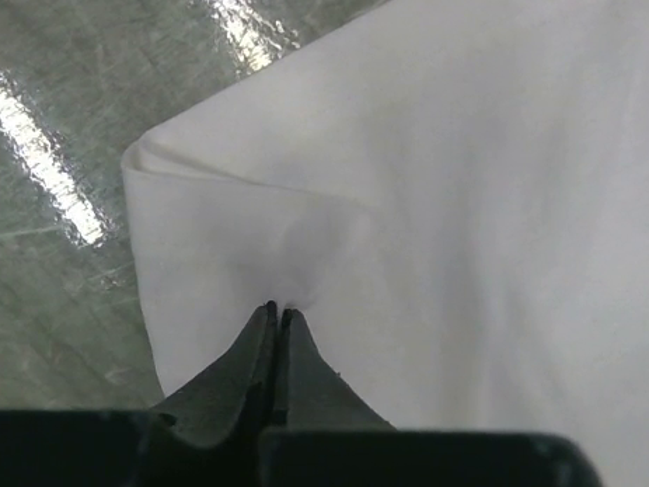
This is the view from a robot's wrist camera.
Along the viewing direction, how far away is the cloth located at (531,169) (millimetres)?

Roughly 178 millimetres.

Would you say the spot at (639,66) lies more than 80 millimetres from where the camera is? Write 1 for yes and 0 for no.

1

Can you tell how far the spot at (142,187) is from the camera (millimetres)?

Roughly 159 millimetres.

From where this photo was taken, how far away is the spot at (473,163) (millimetres)?

Roughly 175 millimetres.

Say the depth of the spot at (321,362). (in millimetres)

Roughly 103 millimetres.

Range to the spot at (142,152) (millimetres)?

Roughly 157 millimetres.

I'm wondering how far the spot at (142,152) is from the cloth located at (531,169). (in millimetres)

Roughly 121 millimetres.

Estimate depth: the spot at (561,18). (in millimetres)

Roughly 171 millimetres.

